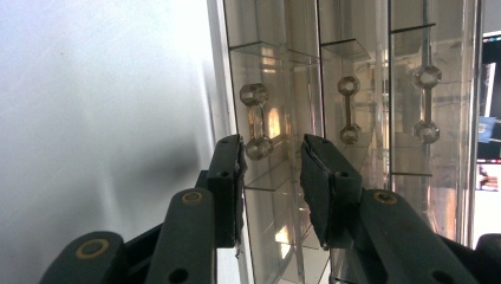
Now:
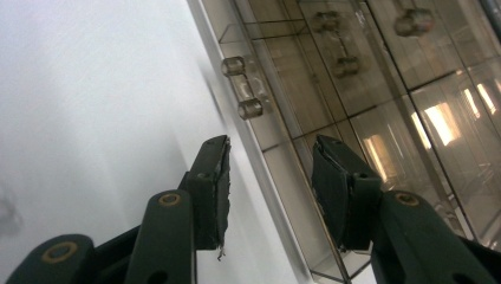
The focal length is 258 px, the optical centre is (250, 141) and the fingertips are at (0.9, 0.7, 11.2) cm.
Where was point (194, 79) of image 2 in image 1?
[196, 89]
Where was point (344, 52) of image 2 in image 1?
[352, 119]
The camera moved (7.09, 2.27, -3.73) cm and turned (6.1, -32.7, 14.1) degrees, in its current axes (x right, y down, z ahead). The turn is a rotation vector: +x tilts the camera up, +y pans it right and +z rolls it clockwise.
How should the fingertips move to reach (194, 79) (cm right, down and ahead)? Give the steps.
Match in image 1: (196, 89)
Lens distortion: small
Without the rotation = (196, 89) rotated by (-6.1, 32.7, -14.1) degrees = (338, 112)
Parallax in x = 338 - 194 = 144 px
Pixels from centre = 338 - 250 = 88 px
Depth = (focal length * move right - pixels from centre * move ahead) / parallax = (258 * 7.09 - 88 * (-3.73)) / 144 = (1829.22 - (-328.24)) / 144 = 2157.46 / 144 = 15.0 cm
Right of the camera = (x - centre x) * depth / focal length = (194 - 250) * 15.0 / 258 = -3.3 cm
Down from the camera = (y - centre y) * depth / focal length = (79 - 141) * 15.0 / 258 = -3.6 cm
From the fingertips = (right, down, depth) - fingertips = (-3.3, -3.6, 15.0) - (0.9, 0.7, 11.2) = (-4.2, -4.3, 3.8) cm
Between the fingers? no
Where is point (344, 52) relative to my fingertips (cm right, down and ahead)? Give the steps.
Match in image 1: (352, 119)
Lens distortion: small
Without the rotation = (352, 119) rotated by (-6.1, 32.7, -14.1) degrees = (590, 80)
Parallax in x = 590 - 344 = 246 px
Pixels from centre = 590 - 250 = 340 px
Depth = (focal length * move right - pixels from centre * move ahead) / parallax = (258 * 7.09 - 340 * (-3.73)) / 246 = (1829.22 - (-1268.2)) / 246 = 3097.42 / 246 = 12.6 cm
Right of the camera = (x - centre x) * depth / focal length = (344 - 250) * 12.6 / 258 = 4.6 cm
Down from the camera = (y - centre y) * depth / focal length = (52 - 141) * 12.6 / 258 = -4.3 cm
From the fingertips = (right, down, depth) - fingertips = (4.6, -4.3, 12.6) - (0.9, 0.7, 11.2) = (3.7, -5.0, 1.4) cm
Between the fingers? no
